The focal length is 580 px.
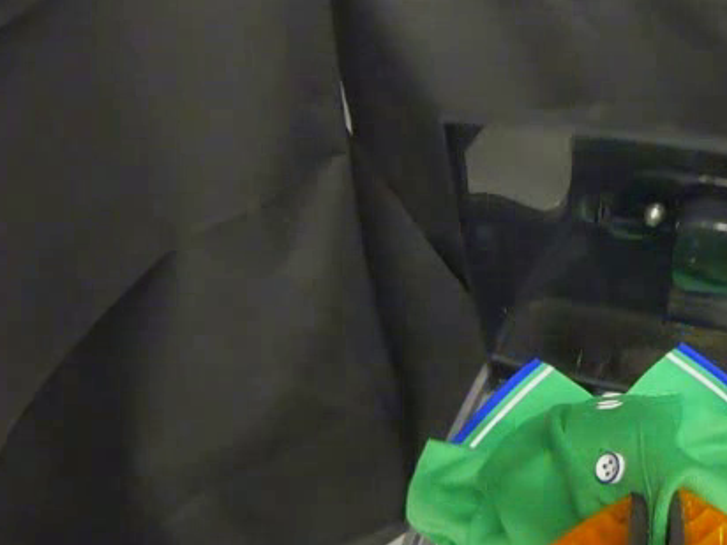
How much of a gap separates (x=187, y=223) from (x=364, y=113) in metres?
0.28

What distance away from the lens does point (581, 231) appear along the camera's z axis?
27.5cm

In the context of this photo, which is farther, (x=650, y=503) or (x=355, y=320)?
(x=355, y=320)

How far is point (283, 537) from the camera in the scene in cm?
90.6

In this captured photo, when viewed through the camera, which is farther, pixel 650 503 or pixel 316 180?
pixel 316 180

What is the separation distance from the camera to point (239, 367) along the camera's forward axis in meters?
0.77

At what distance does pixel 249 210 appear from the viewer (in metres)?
0.70

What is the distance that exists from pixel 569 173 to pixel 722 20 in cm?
47.8

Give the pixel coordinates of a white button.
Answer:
(611, 468)

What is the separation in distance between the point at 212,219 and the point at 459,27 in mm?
380

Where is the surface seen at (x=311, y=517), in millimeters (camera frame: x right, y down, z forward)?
(-138, 466, 936)

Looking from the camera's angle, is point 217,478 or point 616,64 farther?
point 217,478

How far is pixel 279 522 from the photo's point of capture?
0.90m

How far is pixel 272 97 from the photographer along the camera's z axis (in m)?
0.65

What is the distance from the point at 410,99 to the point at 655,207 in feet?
1.70

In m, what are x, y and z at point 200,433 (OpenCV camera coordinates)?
(-0.252, 0.238, 0.761)

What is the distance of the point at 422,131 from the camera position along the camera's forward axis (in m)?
0.73

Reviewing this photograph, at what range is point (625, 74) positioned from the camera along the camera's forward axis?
2.001 feet
